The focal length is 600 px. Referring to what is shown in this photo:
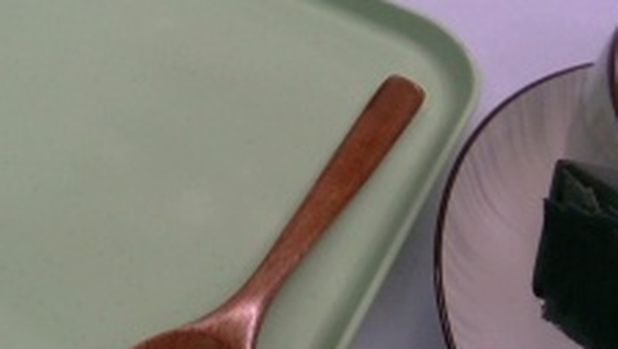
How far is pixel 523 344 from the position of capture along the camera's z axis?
17.6 cm

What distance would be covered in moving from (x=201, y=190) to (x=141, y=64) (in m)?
0.062

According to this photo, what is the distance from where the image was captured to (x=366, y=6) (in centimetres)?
24.6

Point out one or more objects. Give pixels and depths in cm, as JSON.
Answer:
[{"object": "spoon", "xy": [270, 284], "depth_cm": 17.1}]

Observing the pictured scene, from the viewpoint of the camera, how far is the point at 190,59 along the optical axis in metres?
0.227

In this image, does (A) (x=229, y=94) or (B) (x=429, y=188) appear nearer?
(B) (x=429, y=188)

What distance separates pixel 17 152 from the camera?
0.193m

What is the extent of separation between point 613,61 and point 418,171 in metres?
0.073

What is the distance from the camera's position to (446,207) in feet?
0.562

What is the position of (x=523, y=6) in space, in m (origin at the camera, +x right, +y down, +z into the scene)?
(0.090, -0.072, 0.271)

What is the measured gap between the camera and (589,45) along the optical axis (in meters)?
0.262

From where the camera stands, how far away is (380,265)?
178 mm

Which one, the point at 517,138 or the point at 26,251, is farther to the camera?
the point at 517,138

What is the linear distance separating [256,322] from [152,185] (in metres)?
0.061

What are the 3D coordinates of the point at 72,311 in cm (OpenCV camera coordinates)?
(-6.9, 4.1, 16.7)

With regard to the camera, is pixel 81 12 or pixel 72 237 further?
pixel 81 12

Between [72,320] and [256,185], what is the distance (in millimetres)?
72

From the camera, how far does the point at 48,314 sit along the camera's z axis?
166 millimetres
